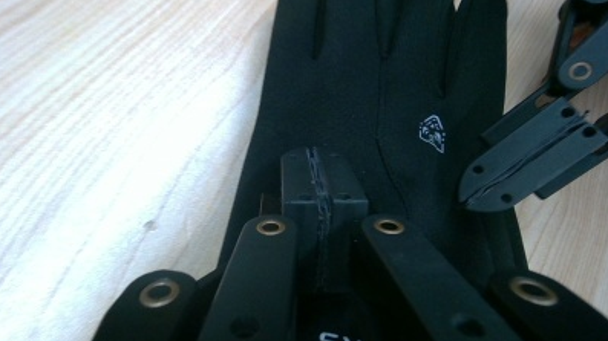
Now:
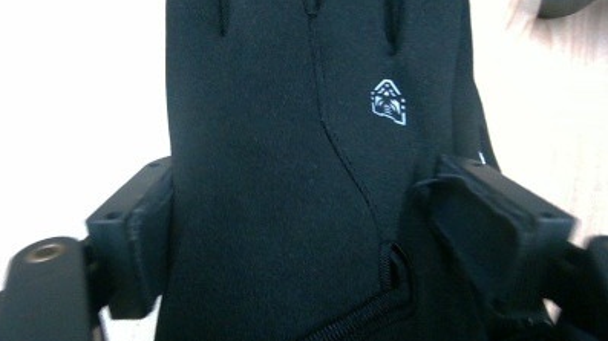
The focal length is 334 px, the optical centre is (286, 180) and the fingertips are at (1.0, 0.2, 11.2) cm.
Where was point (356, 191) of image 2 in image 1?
[394, 193]
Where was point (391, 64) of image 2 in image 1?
[439, 105]
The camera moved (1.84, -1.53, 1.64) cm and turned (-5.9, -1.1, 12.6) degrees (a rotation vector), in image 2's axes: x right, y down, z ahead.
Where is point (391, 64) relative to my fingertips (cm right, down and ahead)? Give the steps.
Same point in image 1: (439, 105)
Lens distortion: small
Without the rotation = (439, 105) rotated by (5.9, 1.1, -12.6) degrees = (427, 33)
Parallax in x = 427 - 391 = 36 px
Pixels from centre = 427 - 286 = 141 px
Depth = (focal length · move right - pixels from centre · move ahead) / parallax = (334 · 1.84 - 141 · 1.64) / 36 = (614.56 - 231.24) / 36 = 383.32 / 36 = 10.6 cm
Right of the camera = (x - centre x) · depth / focal length = (391 - 286) · 10.6 / 334 = 3.3 cm
Down from the camera = (y - centre y) · depth / focal length = (64 - 180) · 10.6 / 334 = -3.7 cm
Offset = (right, down, depth) - fingertips = (3.3, -3.7, 10.6) - (1.0, 0.2, 11.2) = (2.3, -3.9, -0.6) cm
Between the fingers? no
